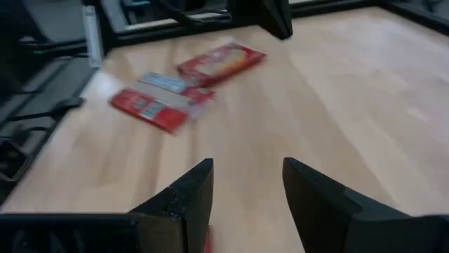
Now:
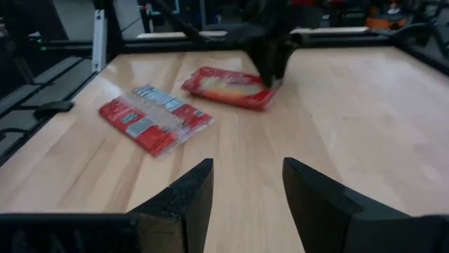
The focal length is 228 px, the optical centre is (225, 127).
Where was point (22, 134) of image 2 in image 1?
[44, 132]
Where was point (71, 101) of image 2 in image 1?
[80, 97]
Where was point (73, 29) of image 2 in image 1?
[52, 32]
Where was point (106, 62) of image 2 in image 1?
[103, 56]
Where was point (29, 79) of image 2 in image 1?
[17, 87]
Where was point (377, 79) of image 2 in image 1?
[364, 39]
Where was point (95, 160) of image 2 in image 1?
[118, 144]
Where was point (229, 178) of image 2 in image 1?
[242, 142]
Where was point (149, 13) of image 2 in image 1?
[130, 4]
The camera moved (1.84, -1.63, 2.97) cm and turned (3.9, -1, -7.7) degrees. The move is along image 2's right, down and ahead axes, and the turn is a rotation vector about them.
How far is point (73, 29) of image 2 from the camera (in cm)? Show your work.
Same point in image 1: (52, 32)
Lens distortion: small
With the camera's turn undone = (52, 32) rotated by (-3.9, 1, 7.7) degrees = (76, 30)
Disparity in x = 76 − 73 = 3 px, too small to triangulate
Estimated depth ≈ 305.7 cm
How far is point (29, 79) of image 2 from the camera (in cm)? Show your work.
Same point in image 1: (17, 87)
Lens distortion: small
With the camera's turn undone = (17, 87) rotated by (-3.9, 1, 7.7) degrees = (33, 77)
Disparity in x = 33 − 29 = 4 px, too small to triangulate
Estimated depth ≈ 217.2 cm
